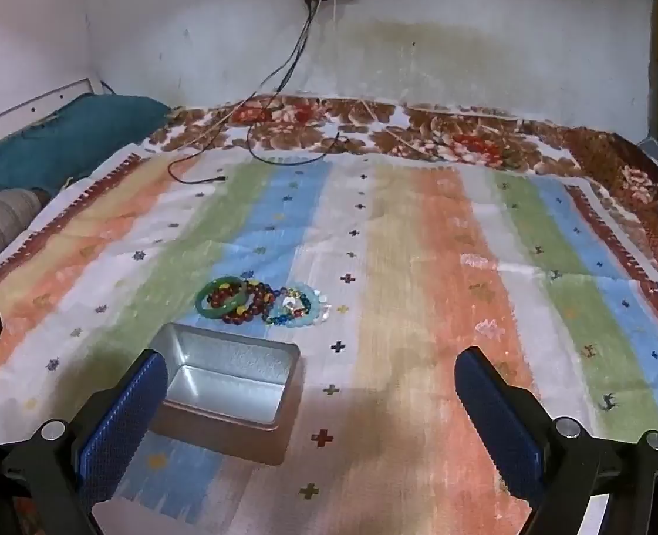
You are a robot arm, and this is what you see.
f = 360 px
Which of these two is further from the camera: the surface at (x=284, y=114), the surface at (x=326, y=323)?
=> Of the surface at (x=284, y=114) and the surface at (x=326, y=323), the more remote from the camera is the surface at (x=284, y=114).
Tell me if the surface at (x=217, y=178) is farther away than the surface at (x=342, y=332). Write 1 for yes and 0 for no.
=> 1
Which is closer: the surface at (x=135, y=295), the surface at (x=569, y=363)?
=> Of the two, the surface at (x=135, y=295) and the surface at (x=569, y=363), the one nearest the camera is the surface at (x=569, y=363).
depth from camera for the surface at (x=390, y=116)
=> Looking through the camera, the surface at (x=390, y=116) is about 38.2 in away.
